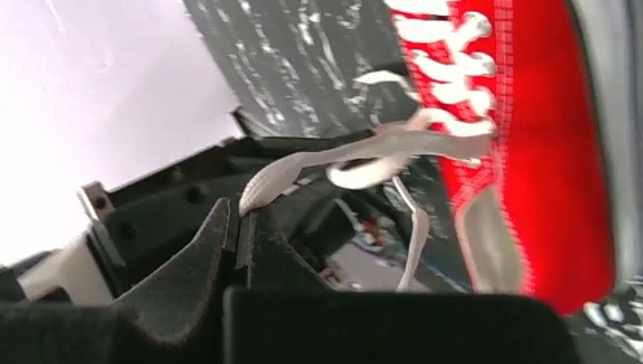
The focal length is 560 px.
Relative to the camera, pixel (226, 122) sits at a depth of 87.1 centimeters.
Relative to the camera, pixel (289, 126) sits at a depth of 66.8 centimeters.
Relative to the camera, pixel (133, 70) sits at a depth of 76.7 centimeters.
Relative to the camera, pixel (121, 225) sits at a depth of 23.4 centimeters.
